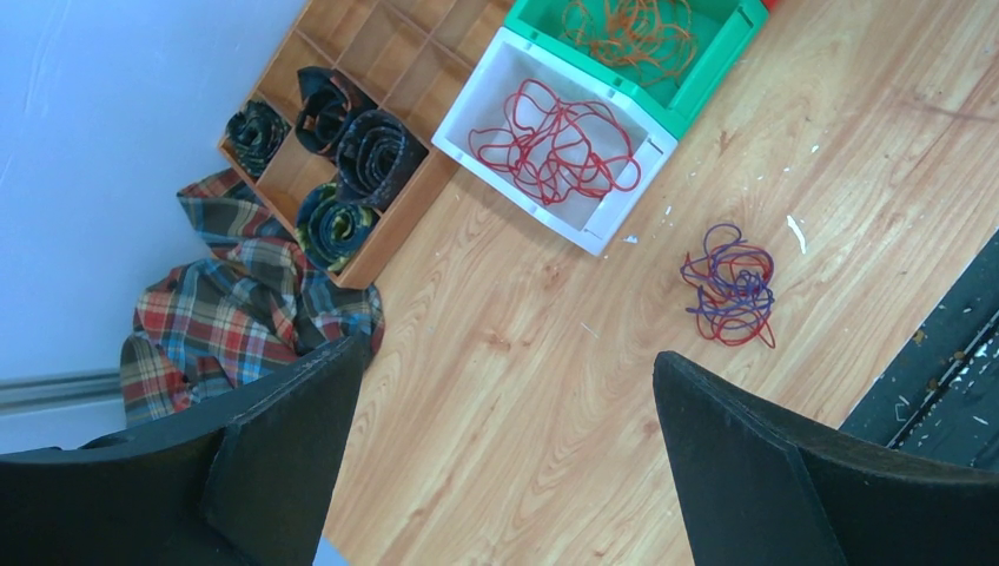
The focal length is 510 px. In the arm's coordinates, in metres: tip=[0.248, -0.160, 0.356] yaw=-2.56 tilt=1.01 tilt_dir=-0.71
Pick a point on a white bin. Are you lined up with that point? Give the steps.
White bin: pixel (584, 218)
Going straight down, the gripper lands at: (663, 337)
Gap right in the image: about -0.068 m
Gap up in the image: about 0.111 m
Image right, in the arm's axes = (cos(yaw), sin(yaw)) = (cos(-2.56), sin(-2.56)) = (-0.836, -0.549)
Image up, in the arm's axes = (-sin(yaw), cos(yaw)) = (0.549, -0.836)
Move = gap right * image right + gap up * image up = -0.068 * (-0.836, -0.549) + 0.111 * (0.549, -0.836) = (0.118, -0.055) m
Target = tip + move = (0.248, -0.160) + (0.118, -0.055) = (0.366, -0.215) m
Distance to move = sqrt(0.118^2 + (-0.055)^2) = 0.130 m
Lined up (within 0.02 m)? 0.130 >= 0.02, so no
